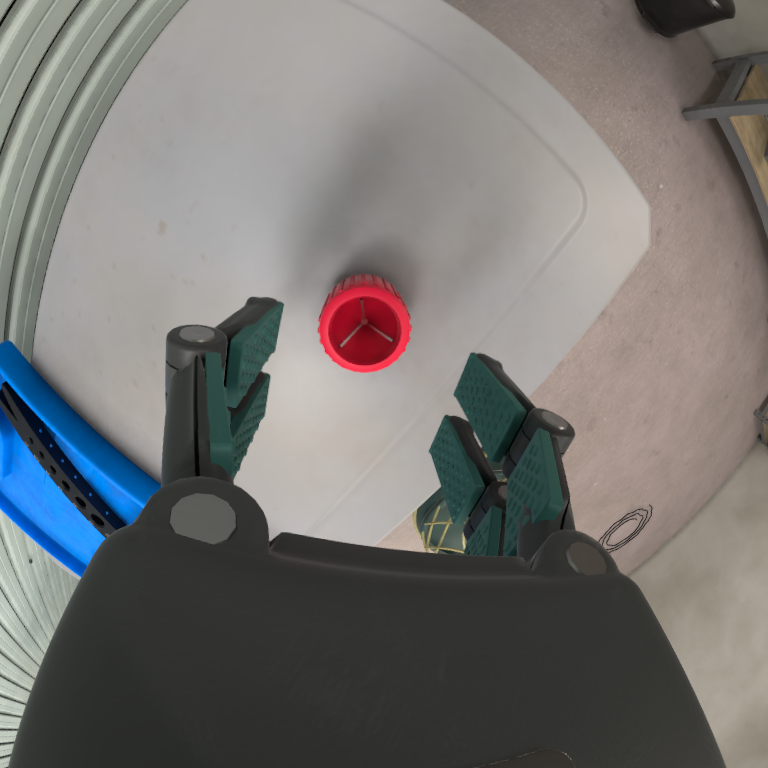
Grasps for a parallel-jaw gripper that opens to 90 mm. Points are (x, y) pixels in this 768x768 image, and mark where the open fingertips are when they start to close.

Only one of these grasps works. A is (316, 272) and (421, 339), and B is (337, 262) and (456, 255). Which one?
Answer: A

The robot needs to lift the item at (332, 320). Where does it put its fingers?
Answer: [[307, 320], [422, 312]]

